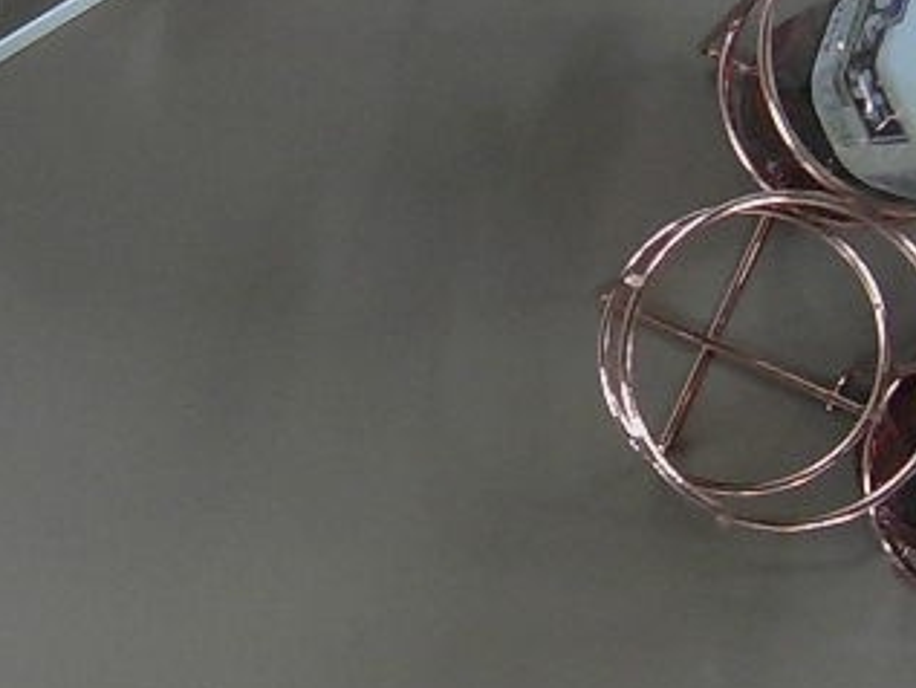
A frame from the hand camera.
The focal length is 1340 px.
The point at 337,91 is 0.0 cm above the table.
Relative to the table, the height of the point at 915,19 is 15.4 cm.
